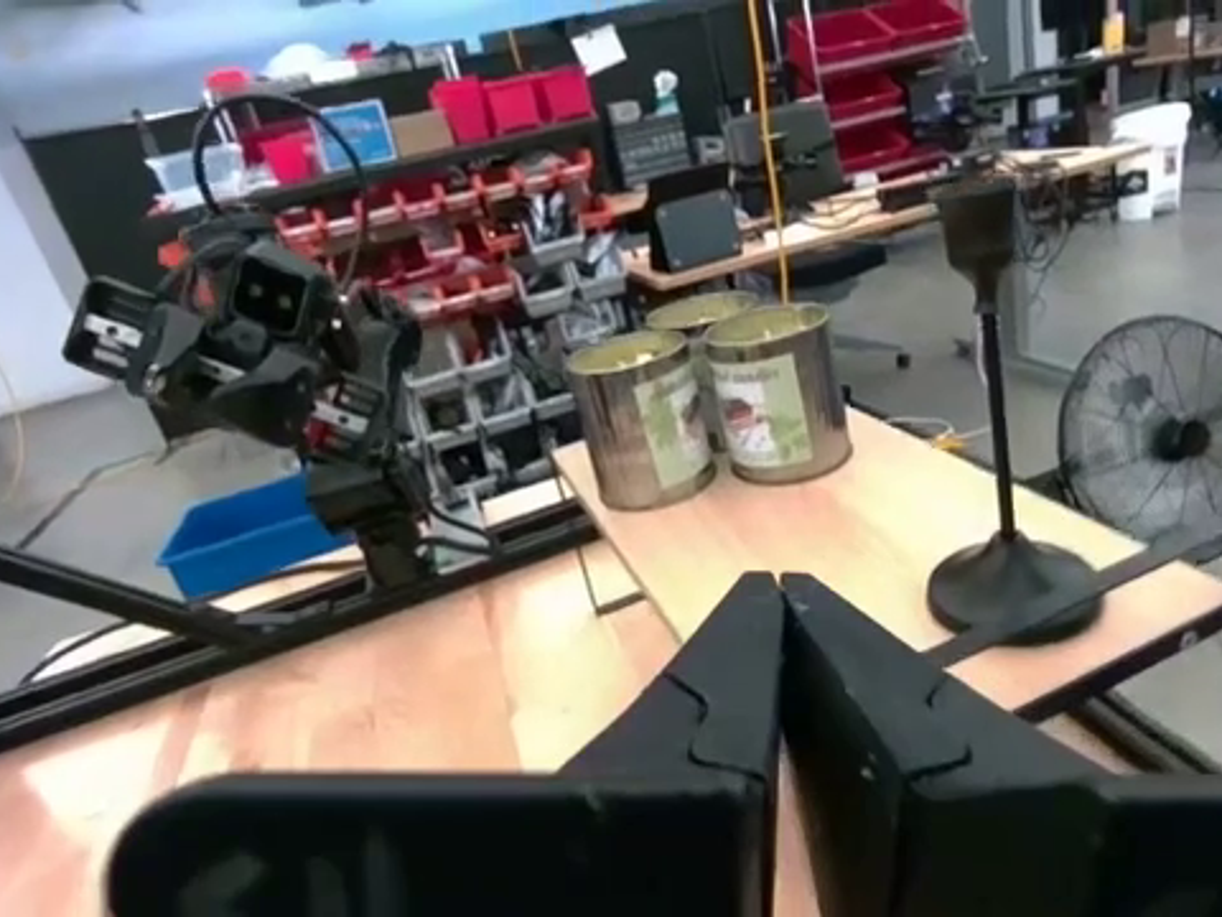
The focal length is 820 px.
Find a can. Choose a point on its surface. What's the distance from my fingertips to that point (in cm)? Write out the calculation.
Where the fingertips would meet: at (773, 602), depth ≈ 10.9 cm
Can: at (632, 383), depth ≈ 47.0 cm
Ahead = object depth − fingertip depth = 47.0 − 10.9 = 36.1 cm
Right of the fingertips ≈ -4.6 cm
Down from the fingertips ≈ -6.4 cm
Total distance = √(ahead² + right² + down²) = √(36.1² + (-4.6)² + (-6.4)²) = 37.0 cm
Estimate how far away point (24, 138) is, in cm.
412.9
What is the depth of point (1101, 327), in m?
3.451
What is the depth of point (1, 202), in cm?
430.5
